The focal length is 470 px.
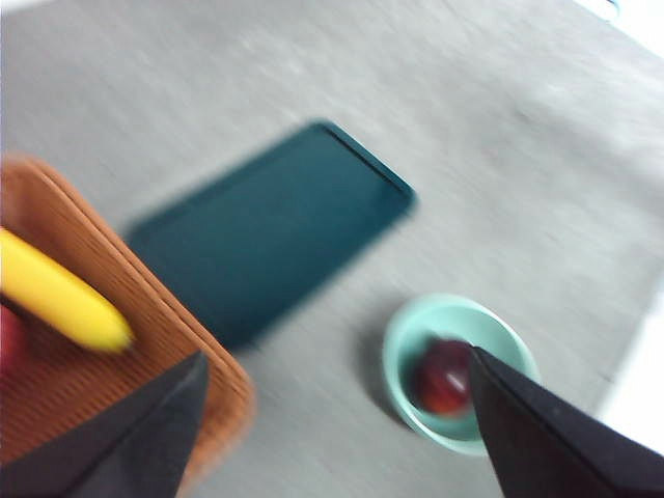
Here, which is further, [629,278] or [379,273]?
[629,278]

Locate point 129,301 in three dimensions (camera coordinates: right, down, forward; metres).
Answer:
(-0.158, 0.039, 0.355)

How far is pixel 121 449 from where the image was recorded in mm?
82

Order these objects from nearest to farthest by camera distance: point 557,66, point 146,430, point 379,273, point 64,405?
point 146,430, point 64,405, point 379,273, point 557,66

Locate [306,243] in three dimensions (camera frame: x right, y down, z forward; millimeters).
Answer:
(-33, -6, 460)

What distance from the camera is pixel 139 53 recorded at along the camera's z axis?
563 millimetres

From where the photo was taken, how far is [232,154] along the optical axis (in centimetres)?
50.6

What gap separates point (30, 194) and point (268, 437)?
0.27 meters

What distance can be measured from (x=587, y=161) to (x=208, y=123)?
47.8 centimetres

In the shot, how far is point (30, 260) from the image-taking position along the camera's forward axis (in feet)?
1.14

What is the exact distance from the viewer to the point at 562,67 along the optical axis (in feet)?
2.37

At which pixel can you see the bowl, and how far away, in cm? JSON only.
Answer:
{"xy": [407, 342], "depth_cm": 40.6}

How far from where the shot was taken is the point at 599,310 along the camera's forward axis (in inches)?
19.41

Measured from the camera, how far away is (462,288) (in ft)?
1.56

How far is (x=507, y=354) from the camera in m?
0.40

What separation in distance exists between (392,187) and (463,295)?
0.463 ft

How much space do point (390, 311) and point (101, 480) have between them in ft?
1.24
